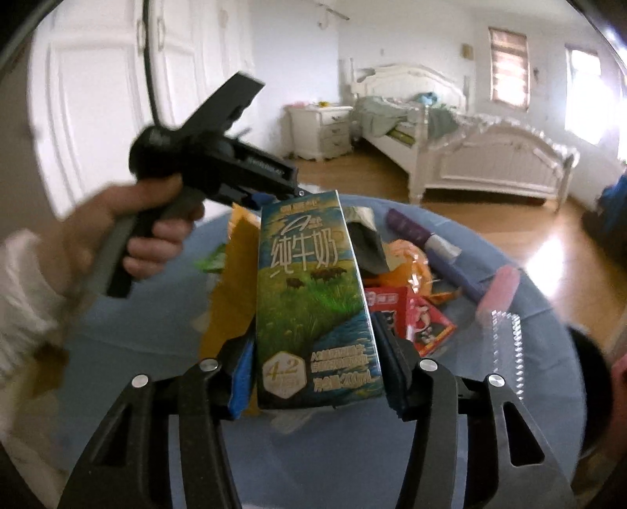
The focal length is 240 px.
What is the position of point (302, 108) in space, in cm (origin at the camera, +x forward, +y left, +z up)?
(231.4, 13.2, 170.5)

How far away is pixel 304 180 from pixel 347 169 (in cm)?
52.0

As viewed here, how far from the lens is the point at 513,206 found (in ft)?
5.093

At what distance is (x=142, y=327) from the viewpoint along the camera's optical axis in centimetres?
20.3

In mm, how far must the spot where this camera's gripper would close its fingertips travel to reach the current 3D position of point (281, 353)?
38

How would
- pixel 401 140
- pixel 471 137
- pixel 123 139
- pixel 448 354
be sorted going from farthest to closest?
pixel 401 140 > pixel 471 137 > pixel 123 139 > pixel 448 354

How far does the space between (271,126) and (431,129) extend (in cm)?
173.2

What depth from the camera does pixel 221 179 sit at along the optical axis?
14.4 centimetres

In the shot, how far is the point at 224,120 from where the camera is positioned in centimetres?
14.7

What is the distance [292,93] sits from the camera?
2260 mm

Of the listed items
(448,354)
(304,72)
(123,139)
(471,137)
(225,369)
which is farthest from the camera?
(304,72)

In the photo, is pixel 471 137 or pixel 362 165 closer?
pixel 471 137

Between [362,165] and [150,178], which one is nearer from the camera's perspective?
[150,178]

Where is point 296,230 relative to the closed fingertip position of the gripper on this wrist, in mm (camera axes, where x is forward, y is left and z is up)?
(3, 11, 54)

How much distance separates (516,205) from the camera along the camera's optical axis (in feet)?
5.131

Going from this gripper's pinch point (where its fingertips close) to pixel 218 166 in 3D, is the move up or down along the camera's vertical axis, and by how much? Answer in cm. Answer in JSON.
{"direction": "up", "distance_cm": 9.5}

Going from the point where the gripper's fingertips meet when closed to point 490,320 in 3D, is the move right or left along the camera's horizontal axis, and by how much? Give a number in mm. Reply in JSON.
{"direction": "right", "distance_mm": 168}

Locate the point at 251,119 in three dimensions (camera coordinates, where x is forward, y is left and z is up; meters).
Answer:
(1.613, 0.488, 1.104)

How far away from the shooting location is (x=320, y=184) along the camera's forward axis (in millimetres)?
2083

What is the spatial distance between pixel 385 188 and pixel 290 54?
190.6cm

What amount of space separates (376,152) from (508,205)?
176.8 centimetres

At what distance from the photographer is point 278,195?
15.8 centimetres

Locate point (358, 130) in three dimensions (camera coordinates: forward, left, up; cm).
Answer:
(261.2, -53.4, 159.6)

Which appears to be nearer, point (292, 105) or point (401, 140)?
point (401, 140)

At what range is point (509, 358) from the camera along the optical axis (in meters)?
0.149

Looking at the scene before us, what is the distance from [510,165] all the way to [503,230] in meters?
0.527

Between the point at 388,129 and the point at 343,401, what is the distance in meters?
2.328
